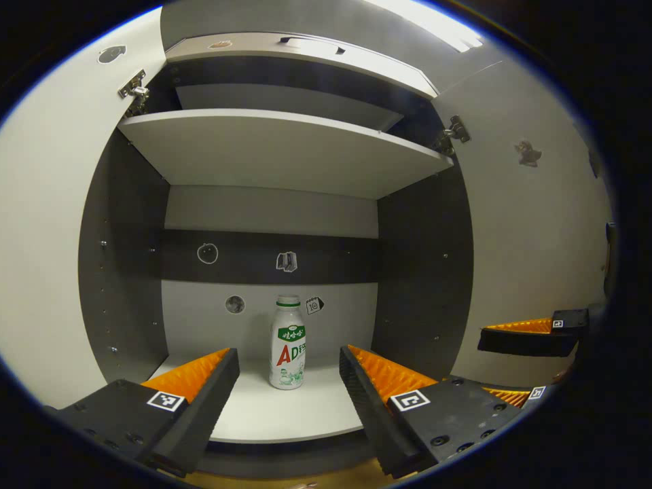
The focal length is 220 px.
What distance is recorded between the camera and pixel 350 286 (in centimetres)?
48.5

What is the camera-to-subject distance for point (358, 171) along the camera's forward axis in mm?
368

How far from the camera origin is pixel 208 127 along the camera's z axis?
0.204m

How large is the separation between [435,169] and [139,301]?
0.566 metres

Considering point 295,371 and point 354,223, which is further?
point 354,223

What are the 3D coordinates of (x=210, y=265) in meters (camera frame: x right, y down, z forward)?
(-0.228, 0.048, 0.384)

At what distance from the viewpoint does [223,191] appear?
1.337 feet

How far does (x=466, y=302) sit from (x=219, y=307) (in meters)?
0.446

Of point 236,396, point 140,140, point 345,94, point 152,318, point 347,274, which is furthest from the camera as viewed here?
point 347,274

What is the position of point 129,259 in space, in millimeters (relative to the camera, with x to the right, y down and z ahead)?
(-284, 25, 221)

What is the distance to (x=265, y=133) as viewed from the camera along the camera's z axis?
0.240 m

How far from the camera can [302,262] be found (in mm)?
450

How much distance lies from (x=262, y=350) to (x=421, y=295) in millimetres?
350

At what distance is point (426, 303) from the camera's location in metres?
0.355

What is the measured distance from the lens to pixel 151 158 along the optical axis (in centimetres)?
24.1

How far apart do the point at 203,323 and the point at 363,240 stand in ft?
1.346

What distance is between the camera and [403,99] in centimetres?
32.0

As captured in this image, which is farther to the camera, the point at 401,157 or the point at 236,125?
the point at 401,157

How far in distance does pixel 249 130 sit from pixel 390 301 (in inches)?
17.79

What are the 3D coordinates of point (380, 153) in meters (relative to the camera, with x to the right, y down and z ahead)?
(0.089, -0.156, 0.301)

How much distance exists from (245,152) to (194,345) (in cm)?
44.2

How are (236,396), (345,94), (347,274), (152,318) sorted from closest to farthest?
(236,396) → (152,318) → (345,94) → (347,274)
